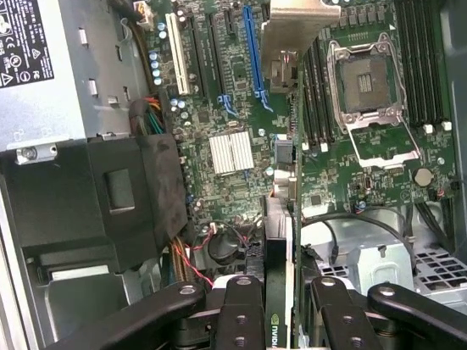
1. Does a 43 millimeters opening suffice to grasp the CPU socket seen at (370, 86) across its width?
no
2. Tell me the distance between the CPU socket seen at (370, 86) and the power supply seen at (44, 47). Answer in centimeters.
30.2 centimeters
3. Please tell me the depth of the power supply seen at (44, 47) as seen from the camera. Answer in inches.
8.9 inches
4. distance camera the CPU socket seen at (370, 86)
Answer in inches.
14.4 inches
